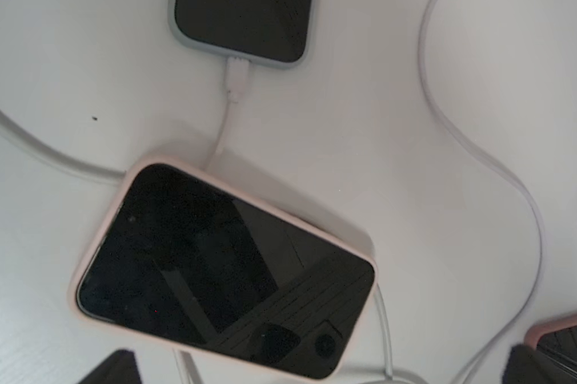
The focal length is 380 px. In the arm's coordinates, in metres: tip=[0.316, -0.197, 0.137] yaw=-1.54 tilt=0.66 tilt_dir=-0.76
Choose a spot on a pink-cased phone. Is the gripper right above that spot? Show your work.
Pink-cased phone: pixel (145, 161)
Where the gripper would land: (219, 242)
Error right in the image ≈ -0.033 m
Error up in the image ≈ 0.039 m
Image right, in the arm's axes = (cos(yaw), sin(yaw)) = (cos(-1.54), sin(-1.54)) = (0.031, -1.000)
Image up, in the arm's axes = (-sin(yaw), cos(yaw)) = (1.000, 0.031)
Move = error right × image right + error up × image up = -0.033 × (0.031, -1.000) + 0.039 × (1.000, 0.031) = (0.038, 0.034) m
New position = tip + move = (0.316, -0.197) + (0.038, 0.034) = (0.354, -0.163) m
Distance to move = √(0.038² + 0.034²) = 0.051 m
Lined up (within 0.02 m)? 0.051 ≥ 0.02, so no
